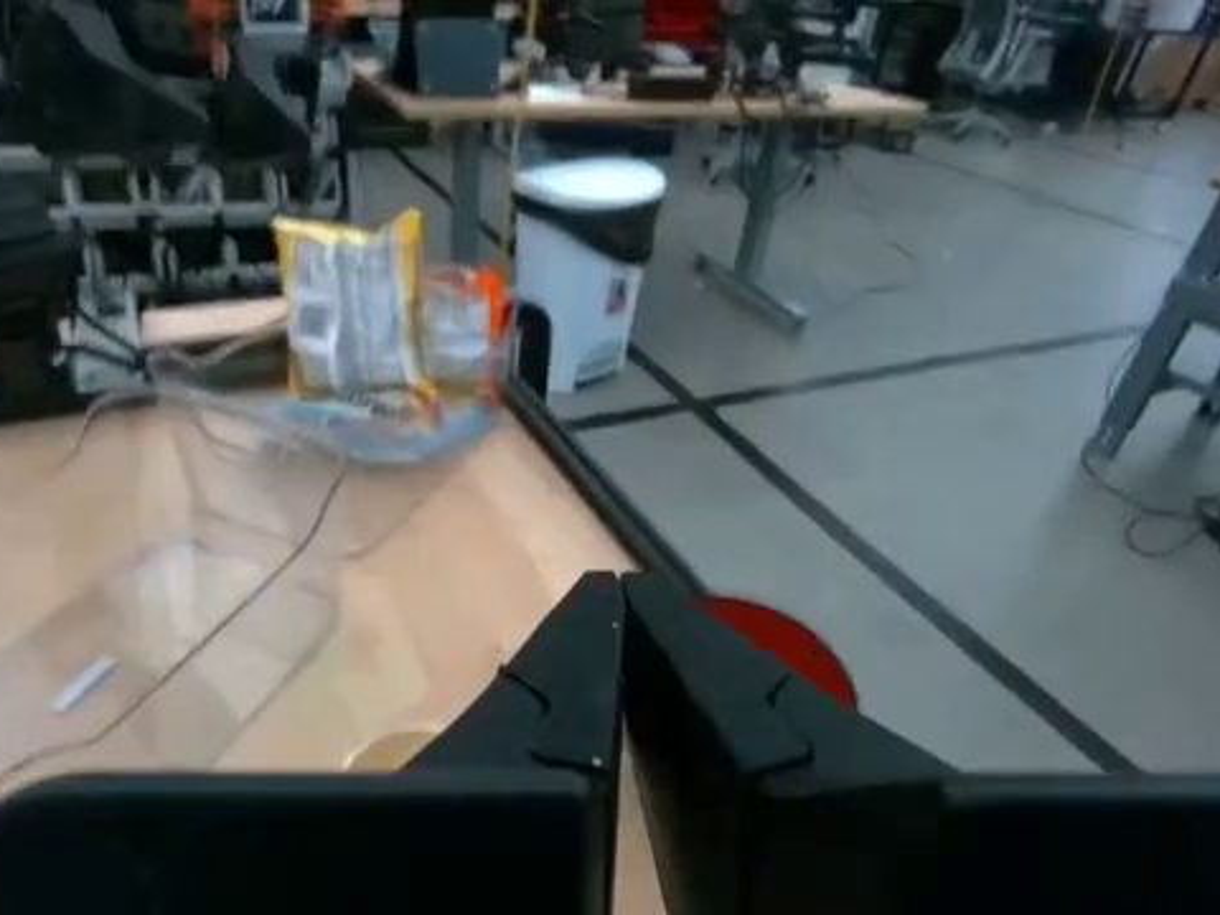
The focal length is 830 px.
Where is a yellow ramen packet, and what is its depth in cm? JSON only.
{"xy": [346, 265], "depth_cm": 60.2}
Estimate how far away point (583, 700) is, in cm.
6.9
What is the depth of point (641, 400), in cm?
254.1
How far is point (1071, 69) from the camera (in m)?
5.445
